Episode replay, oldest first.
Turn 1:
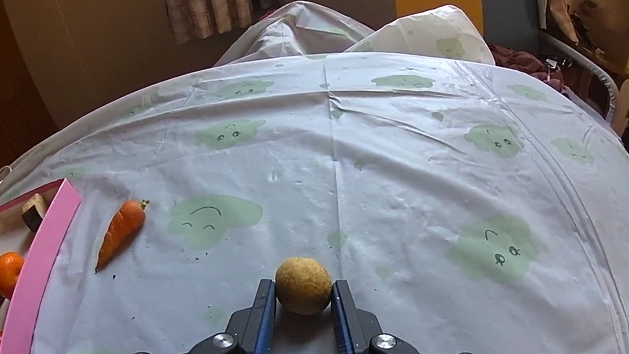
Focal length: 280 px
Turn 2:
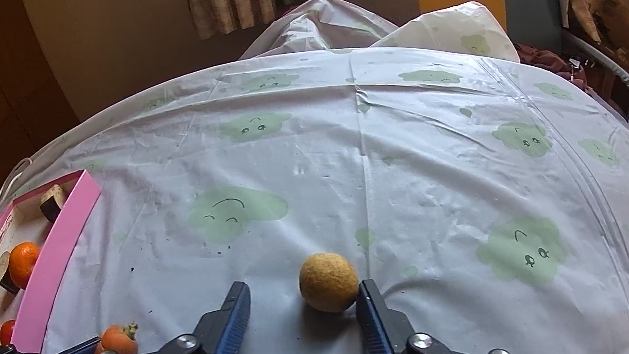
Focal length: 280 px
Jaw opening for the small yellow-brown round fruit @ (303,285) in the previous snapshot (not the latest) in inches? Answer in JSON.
{"value_in": 1.0}
